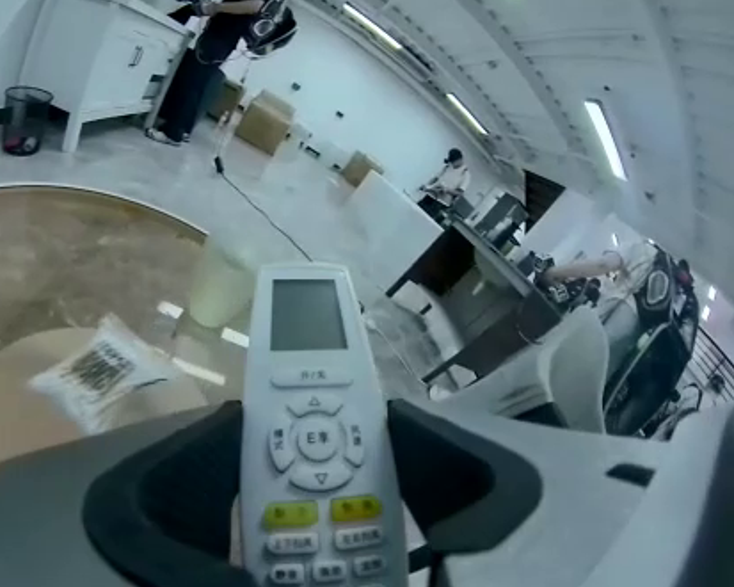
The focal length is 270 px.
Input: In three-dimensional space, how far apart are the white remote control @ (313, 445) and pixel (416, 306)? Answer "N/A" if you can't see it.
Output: around 228.1cm
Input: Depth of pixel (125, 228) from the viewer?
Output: around 28.2cm
